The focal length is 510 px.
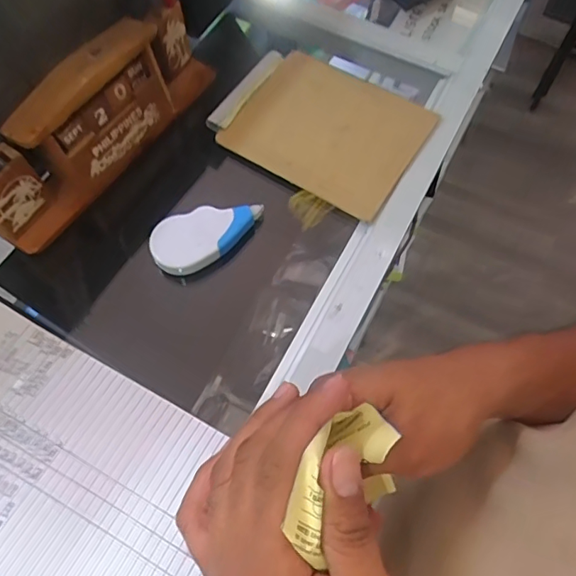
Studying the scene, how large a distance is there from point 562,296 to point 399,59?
1.278m

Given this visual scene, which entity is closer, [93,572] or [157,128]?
[93,572]

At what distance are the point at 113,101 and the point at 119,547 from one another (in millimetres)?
316

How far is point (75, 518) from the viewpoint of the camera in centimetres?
31.3

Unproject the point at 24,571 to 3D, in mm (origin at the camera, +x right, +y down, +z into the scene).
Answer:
(-152, 164, 300)

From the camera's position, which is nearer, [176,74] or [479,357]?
[479,357]

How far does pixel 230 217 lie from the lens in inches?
15.84

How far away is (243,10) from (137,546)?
55.3 cm

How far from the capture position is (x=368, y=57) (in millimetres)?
533

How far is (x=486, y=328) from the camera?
1.510 metres

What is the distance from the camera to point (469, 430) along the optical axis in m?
0.261

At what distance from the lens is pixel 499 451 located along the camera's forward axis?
0.999 feet

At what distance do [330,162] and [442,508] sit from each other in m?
0.275

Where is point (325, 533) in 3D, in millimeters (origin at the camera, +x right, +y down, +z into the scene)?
(15, 95, 199)

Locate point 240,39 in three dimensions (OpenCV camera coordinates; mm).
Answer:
(-53, -275, 565)

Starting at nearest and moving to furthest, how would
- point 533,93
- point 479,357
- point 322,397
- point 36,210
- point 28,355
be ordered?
point 322,397
point 479,357
point 28,355
point 36,210
point 533,93

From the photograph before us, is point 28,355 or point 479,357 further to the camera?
point 28,355

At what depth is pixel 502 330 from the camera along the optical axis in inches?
59.50

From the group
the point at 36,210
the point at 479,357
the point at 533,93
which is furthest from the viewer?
the point at 533,93

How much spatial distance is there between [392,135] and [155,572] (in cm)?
37.2

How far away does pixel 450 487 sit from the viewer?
0.984ft

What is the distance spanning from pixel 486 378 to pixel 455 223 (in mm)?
1416

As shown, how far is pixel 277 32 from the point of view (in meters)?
0.579
